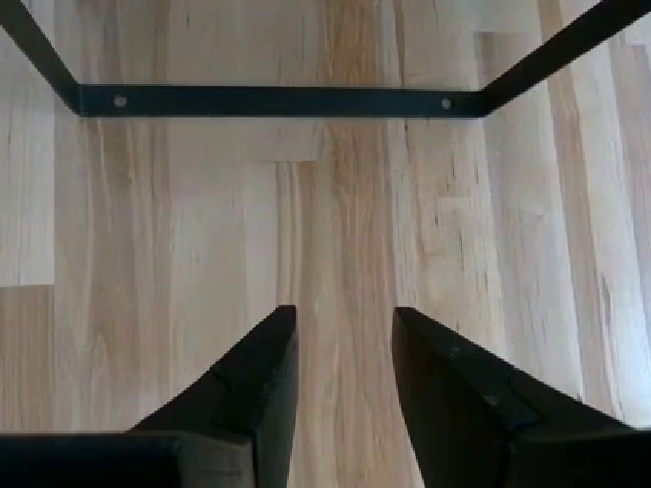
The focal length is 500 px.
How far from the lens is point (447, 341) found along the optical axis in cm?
8.7

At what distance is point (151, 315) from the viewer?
0.231m

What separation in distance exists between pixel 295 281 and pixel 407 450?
0.101m

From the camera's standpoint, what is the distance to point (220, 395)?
0.066m

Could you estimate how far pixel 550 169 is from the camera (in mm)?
285

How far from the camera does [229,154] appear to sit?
9.75 inches

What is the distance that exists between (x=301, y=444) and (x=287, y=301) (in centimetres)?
6.9

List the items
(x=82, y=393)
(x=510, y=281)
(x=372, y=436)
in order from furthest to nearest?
(x=510, y=281) → (x=372, y=436) → (x=82, y=393)

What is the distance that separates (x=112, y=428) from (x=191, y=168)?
0.127 metres

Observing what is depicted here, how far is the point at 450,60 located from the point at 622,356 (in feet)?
0.625

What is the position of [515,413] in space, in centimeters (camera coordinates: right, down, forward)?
(2.3, 2.1, 6.3)

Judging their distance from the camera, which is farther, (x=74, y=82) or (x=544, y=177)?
(x=544, y=177)

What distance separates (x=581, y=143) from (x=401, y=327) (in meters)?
0.247

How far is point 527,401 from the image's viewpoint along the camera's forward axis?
2.59 inches

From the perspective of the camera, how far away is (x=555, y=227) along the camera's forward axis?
28.2cm

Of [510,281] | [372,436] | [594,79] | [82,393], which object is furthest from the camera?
[594,79]

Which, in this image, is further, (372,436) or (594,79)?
(594,79)

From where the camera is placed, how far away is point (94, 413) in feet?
0.725

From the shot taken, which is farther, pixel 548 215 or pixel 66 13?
pixel 548 215

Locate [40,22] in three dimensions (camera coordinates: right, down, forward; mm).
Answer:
(-137, -107, 232)

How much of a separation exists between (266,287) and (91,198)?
0.306ft

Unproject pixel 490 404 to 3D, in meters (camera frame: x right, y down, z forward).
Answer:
(0.021, 0.021, 0.065)

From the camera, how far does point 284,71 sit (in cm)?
25.9
